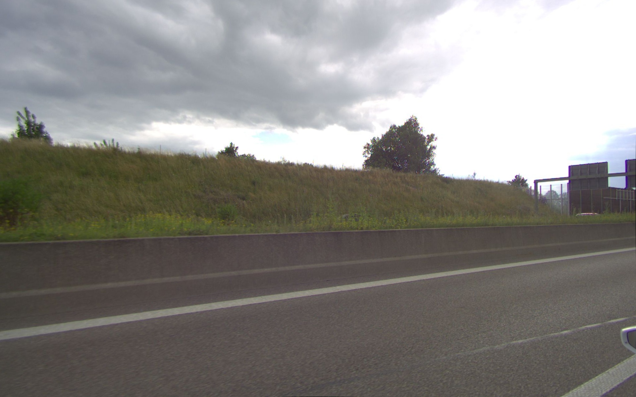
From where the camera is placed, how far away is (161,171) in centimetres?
3685

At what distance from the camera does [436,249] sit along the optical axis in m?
8.18

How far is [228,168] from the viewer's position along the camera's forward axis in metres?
41.6

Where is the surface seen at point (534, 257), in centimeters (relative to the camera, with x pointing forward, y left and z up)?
(923, -606, -155)

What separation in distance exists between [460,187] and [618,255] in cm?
5463

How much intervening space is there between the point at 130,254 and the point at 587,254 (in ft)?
39.8

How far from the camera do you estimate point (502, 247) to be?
31.1 feet

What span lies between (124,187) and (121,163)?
3820 mm

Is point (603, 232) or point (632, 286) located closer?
point (632, 286)

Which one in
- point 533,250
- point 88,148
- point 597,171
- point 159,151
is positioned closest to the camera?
point 533,250

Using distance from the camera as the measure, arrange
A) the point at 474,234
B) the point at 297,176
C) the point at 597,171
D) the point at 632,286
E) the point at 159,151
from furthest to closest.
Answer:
1. the point at 597,171
2. the point at 297,176
3. the point at 159,151
4. the point at 474,234
5. the point at 632,286

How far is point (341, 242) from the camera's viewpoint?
6.76 meters

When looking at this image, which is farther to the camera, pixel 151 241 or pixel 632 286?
pixel 632 286

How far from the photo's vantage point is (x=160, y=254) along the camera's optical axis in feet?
16.6

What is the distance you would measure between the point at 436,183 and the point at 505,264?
54.5 m

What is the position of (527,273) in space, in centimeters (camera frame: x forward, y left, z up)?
(701, -446, -151)

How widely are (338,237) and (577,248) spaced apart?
9752 millimetres

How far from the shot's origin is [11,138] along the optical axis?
3344 centimetres

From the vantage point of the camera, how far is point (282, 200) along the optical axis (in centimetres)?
3910

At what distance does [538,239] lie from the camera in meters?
10.6

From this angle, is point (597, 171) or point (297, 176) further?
point (597, 171)

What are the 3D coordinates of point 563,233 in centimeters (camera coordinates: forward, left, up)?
(1157, -862, -109)

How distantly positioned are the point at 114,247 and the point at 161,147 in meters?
40.2
